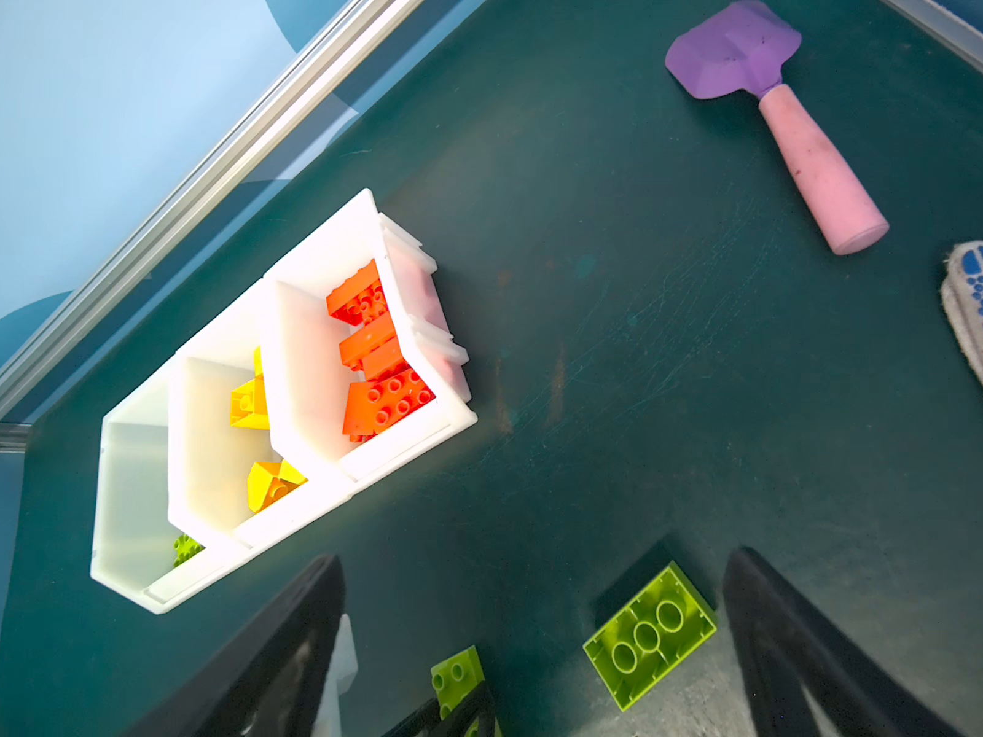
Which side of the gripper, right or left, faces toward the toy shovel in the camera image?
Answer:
right
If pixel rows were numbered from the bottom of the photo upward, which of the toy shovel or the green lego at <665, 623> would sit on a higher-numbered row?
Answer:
the toy shovel
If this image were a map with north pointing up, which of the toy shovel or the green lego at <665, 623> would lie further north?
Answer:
the toy shovel
